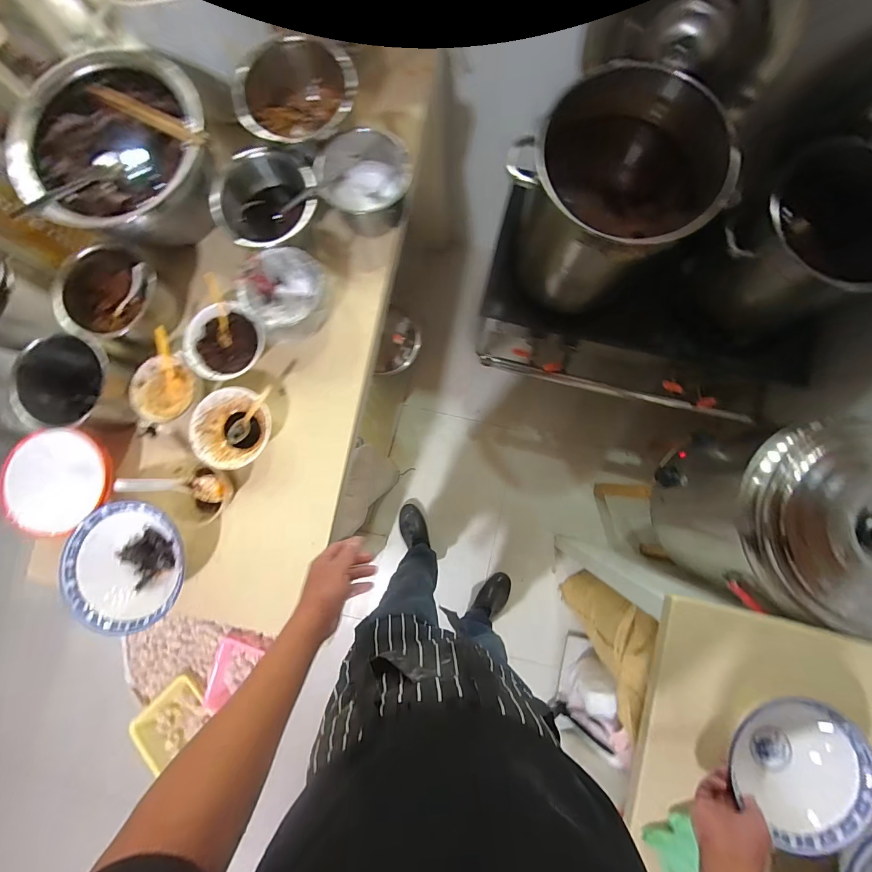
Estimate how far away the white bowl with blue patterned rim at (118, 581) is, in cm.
59.9
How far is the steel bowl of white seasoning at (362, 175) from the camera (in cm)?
66.8
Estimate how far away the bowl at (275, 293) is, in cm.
65.8
